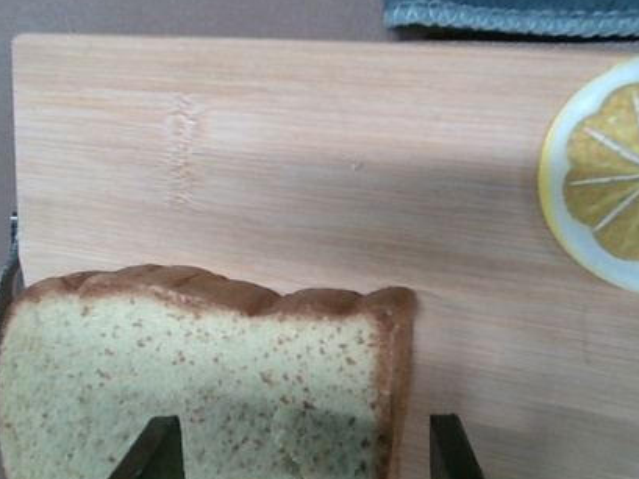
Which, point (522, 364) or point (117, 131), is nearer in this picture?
point (522, 364)

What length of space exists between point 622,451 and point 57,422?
17.7 cm

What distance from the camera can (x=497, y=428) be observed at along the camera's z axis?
0.173 m

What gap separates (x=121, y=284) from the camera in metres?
0.189

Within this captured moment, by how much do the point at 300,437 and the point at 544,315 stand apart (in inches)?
3.02

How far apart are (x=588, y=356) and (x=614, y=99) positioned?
2.66 inches

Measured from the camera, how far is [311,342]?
0.169 meters

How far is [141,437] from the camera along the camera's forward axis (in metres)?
0.147

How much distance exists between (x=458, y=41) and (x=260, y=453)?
13.4 cm

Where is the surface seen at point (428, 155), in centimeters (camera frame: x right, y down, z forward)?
(3.0, -2.3, 16.5)

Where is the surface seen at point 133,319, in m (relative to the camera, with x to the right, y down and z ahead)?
(-0.057, 0.024, 0.189)

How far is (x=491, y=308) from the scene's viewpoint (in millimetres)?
166

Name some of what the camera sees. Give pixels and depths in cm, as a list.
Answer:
- crumb (203, 434): 18.8 cm

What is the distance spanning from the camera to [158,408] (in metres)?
0.192

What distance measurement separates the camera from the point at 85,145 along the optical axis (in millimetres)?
205

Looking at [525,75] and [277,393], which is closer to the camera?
[525,75]

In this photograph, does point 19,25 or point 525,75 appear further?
point 19,25

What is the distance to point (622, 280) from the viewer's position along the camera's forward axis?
0.150 meters
